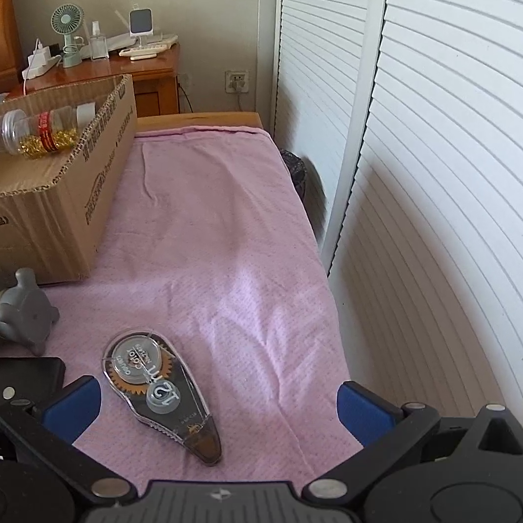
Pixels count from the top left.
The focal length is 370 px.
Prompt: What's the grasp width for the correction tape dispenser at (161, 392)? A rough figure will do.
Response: Looks like 3 cm.

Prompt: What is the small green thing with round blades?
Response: A small fan

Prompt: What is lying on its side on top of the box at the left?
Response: A clear jar with yellow contents

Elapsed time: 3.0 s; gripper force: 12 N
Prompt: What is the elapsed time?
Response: 3.0 s

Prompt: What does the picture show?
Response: A gripper reaches over a pink cloth holding a correction tape, a cardboard box and a few small items, beside white slatted doors.

